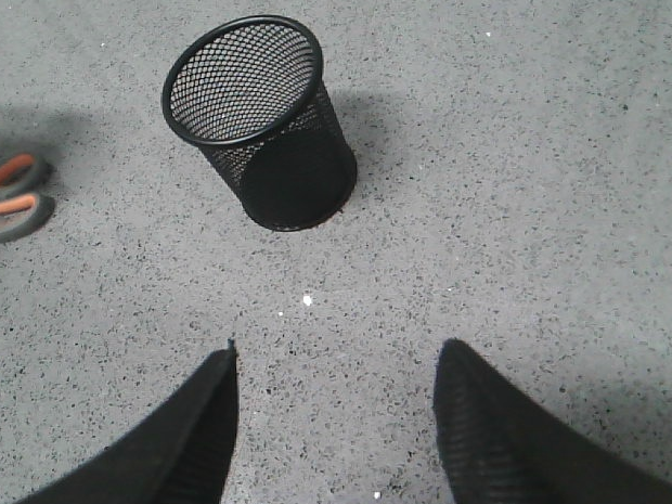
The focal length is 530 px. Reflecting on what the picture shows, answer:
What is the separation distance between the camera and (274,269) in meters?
0.329

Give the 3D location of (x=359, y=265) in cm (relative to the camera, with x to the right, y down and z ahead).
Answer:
(1.4, 0.8, 31.6)

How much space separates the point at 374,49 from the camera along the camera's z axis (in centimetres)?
39.4

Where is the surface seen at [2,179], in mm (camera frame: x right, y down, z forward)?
(-264, -58, 424)

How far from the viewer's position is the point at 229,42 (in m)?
0.299

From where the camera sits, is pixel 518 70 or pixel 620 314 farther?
pixel 518 70

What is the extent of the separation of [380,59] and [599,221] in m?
0.194

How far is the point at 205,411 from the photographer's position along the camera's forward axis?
87mm

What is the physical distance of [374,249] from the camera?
0.318 metres

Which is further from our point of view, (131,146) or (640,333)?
(131,146)

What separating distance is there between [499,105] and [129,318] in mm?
272

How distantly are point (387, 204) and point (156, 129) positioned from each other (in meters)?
0.201

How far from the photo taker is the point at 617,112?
31.8cm

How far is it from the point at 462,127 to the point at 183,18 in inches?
11.07

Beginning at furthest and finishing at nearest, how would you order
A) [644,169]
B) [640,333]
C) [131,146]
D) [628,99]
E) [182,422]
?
[131,146], [628,99], [644,169], [640,333], [182,422]

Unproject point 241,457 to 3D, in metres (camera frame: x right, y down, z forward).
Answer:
(-0.050, 0.108, 0.282)

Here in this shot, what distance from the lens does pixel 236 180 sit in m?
0.293

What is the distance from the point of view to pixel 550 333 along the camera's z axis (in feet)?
0.888

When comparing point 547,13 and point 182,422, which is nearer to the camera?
point 182,422

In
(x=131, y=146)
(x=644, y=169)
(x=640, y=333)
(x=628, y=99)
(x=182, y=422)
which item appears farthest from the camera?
(x=131, y=146)

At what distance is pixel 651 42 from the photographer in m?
0.333

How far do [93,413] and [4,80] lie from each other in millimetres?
352

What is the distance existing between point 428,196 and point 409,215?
1.7 cm
